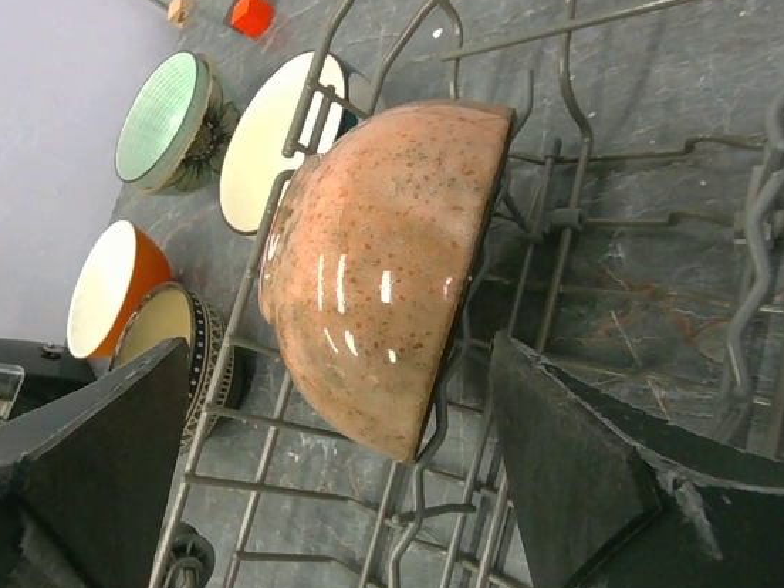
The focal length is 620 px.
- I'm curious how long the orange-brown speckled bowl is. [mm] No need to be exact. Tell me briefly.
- 101 millimeters end to end.
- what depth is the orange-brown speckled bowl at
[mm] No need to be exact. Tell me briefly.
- 169 millimeters.
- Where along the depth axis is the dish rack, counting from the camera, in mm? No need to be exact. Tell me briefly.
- It's 189 millimeters away.
